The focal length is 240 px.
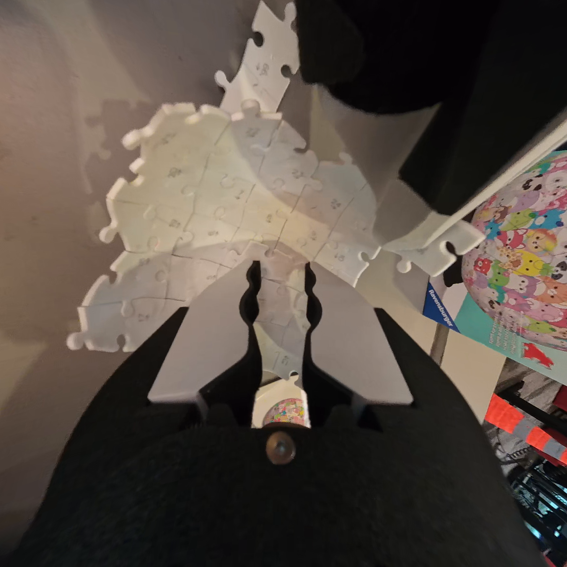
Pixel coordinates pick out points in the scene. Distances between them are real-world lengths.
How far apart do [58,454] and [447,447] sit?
0.679ft

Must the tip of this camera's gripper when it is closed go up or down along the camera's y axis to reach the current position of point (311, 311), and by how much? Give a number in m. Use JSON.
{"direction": "down", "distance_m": 0.023}

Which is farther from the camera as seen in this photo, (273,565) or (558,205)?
(558,205)

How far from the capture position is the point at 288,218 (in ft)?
0.388

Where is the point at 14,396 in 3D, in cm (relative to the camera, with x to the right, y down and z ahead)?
(-14.2, 6.0, 12.5)

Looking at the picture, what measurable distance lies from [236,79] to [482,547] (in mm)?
173

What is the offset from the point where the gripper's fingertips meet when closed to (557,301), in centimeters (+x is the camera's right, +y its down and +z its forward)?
(17.4, 2.2, 0.7)

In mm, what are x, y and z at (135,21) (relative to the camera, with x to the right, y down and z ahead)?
(-62, -111, 100)

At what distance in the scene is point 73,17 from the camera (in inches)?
3.68

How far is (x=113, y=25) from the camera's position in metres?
0.098

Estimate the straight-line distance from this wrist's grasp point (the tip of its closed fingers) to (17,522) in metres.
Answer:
0.228

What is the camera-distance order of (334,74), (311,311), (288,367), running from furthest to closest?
(288,367) > (311,311) > (334,74)

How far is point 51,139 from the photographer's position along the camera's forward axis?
4.00 inches

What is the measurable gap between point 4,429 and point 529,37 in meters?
0.228

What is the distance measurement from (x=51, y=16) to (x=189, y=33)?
5.1 cm

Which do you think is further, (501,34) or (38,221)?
(38,221)

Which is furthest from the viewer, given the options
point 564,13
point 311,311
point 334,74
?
point 311,311

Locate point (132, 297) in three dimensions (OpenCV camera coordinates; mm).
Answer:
(-62, 6, 98)

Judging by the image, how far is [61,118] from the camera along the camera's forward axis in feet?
0.331

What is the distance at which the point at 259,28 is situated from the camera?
11.5 cm

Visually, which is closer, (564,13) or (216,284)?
(564,13)

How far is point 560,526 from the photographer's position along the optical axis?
2.505m

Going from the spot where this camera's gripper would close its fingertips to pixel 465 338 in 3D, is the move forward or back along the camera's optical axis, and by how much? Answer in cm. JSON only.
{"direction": "forward", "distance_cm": 15.3}

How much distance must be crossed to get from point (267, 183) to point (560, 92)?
90mm

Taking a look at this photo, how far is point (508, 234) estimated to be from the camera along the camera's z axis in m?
0.167

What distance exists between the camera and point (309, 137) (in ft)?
0.473

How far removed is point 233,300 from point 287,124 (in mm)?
67
